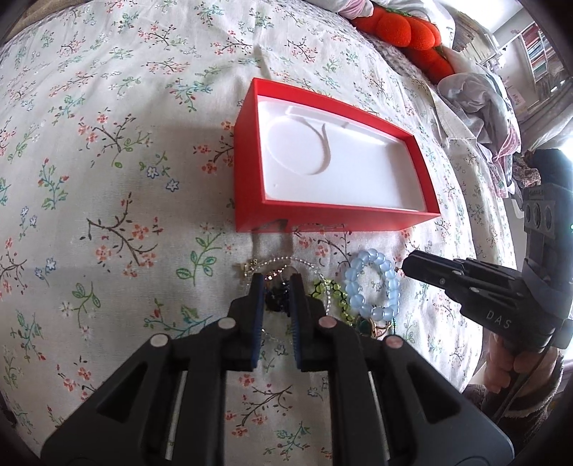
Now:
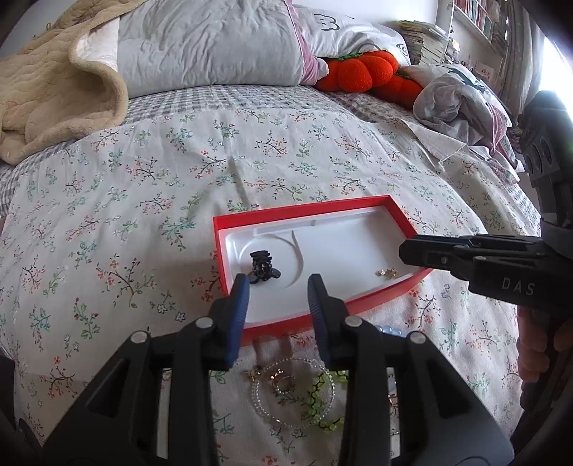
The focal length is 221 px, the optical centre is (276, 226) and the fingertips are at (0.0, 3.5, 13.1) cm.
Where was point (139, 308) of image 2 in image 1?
[124, 168]
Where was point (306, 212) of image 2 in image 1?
[341, 111]
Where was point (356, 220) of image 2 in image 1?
[380, 142]
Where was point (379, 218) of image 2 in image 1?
[398, 150]
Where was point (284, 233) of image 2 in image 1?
[315, 123]
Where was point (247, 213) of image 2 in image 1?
[287, 87]
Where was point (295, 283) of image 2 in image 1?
[318, 174]
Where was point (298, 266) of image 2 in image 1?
[323, 159]
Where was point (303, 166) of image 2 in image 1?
[327, 79]
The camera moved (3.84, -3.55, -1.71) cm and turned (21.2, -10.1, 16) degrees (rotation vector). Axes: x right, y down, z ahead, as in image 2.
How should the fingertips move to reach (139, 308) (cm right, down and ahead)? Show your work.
Same point in image 1: (124, 168)
Lens distortion: too large to triangulate
Depth by eye: about 15.9 cm
Right of the camera: about -12.2 cm
Down from the camera: about 7.3 cm
Offset = (right, down, depth) - fingertips = (-12.2, 7.3, 15.9) - (0.0, 3.5, 13.1) = (-12.2, 3.8, 2.8) cm
Is that point where the fingertips would close? no
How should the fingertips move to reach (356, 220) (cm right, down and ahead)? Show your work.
Same point in image 1: (380, 142)
Lens distortion: too large to triangulate
Depth by eye: about 20.5 cm
Right of the camera: about 7.8 cm
Down from the camera: about -0.6 cm
Offset = (right, down, depth) - fingertips = (7.8, -0.6, 20.5) - (0.0, 3.5, 13.1) = (7.8, -4.1, 7.4) cm
Is that point where the fingertips would close? no
